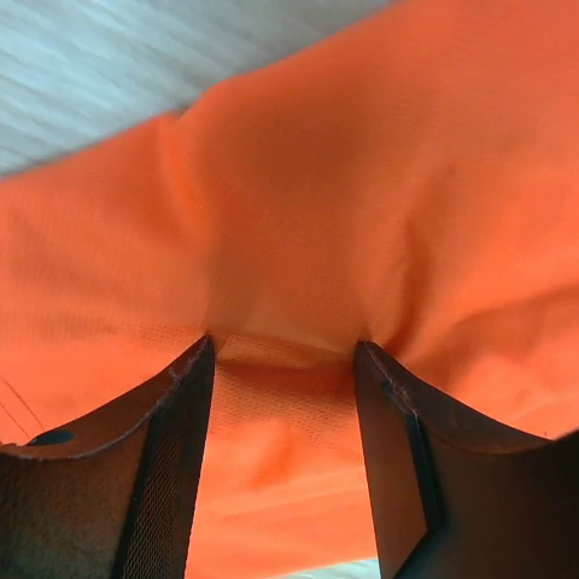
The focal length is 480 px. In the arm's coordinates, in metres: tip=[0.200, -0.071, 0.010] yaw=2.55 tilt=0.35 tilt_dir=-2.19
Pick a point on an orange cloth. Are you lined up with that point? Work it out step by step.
Orange cloth: at (445, 186)
Going straight down, the gripper lands at: (287, 346)
Offset right in the image: about 0.041 m
Offset up in the image: about 0.053 m
Image right, in the arm's axes = (cos(yaw), sin(yaw)) = (cos(2.55), sin(2.55)) = (-0.830, 0.558)
Image up, in the arm's axes = (-sin(yaw), cos(yaw)) = (-0.558, -0.830)
Move = offset right * image right + offset up * image up = 0.041 * (-0.830, 0.558) + 0.053 * (-0.558, -0.830) = (-0.064, -0.021) m
New position = tip + move = (0.200, -0.071) + (-0.064, -0.021) = (0.136, -0.092) m
Distance to move = sqrt((-0.064)^2 + (-0.021)^2) = 0.067 m
Lined up (within 0.02 m)? 0.067 >= 0.02, so no
